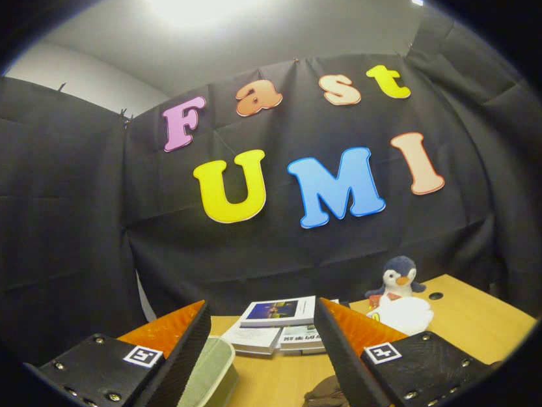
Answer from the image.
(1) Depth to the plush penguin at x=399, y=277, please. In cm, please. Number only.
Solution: 47.9
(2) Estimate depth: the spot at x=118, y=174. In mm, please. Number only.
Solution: 967
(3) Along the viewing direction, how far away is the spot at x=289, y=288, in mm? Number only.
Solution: 816
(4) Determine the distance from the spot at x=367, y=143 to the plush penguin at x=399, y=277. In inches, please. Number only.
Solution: 24.0
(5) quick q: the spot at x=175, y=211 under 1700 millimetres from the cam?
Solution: Yep.
